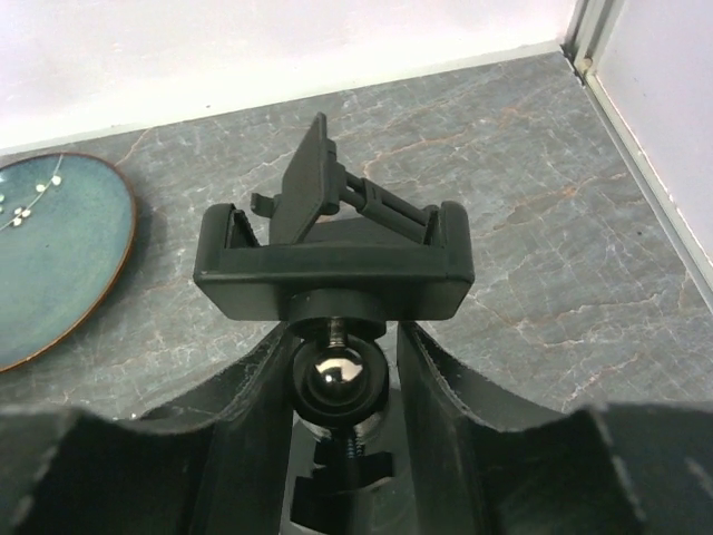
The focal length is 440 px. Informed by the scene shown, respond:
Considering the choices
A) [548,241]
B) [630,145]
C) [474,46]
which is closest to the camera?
[548,241]

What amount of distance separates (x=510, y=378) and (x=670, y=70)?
281 millimetres

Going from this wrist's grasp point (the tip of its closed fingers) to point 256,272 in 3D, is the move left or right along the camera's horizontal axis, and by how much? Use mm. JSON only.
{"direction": "left", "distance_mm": 25}

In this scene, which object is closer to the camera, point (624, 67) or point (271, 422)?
point (271, 422)

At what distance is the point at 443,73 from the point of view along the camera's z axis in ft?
1.41

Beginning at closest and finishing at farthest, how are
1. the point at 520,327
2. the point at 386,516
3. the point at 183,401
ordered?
the point at 183,401 → the point at 386,516 → the point at 520,327

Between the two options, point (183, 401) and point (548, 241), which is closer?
point (183, 401)

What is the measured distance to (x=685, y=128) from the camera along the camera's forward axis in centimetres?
33.5

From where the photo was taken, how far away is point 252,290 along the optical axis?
12.6 cm

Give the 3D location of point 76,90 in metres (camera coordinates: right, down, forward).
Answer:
(-0.281, -0.180, 0.435)

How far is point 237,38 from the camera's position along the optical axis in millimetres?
411

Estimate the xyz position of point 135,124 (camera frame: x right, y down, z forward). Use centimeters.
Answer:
(-22.8, -15.0, 45.0)

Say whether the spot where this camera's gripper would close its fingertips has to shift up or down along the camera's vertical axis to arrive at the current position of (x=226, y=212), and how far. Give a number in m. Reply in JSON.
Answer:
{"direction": "up", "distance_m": 0.038}

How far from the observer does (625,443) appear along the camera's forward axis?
32 millimetres

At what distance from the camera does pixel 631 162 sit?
1.159ft

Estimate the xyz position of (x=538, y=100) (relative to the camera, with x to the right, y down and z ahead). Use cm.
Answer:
(16.8, -15.3, 39.5)

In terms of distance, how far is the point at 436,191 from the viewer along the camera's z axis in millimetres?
359

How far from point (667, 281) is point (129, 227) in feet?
1.32

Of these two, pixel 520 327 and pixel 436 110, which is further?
pixel 436 110

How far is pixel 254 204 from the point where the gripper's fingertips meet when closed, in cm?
18.2

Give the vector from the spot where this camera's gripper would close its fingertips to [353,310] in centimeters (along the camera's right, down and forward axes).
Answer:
(0.2, -0.9, -2.8)

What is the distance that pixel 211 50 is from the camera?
0.42 metres

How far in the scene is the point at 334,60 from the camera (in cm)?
44.1

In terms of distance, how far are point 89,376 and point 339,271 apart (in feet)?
0.94

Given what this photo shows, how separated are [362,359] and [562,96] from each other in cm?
37.6

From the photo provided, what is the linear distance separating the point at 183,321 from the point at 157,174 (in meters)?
0.16

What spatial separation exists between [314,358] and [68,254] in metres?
0.34
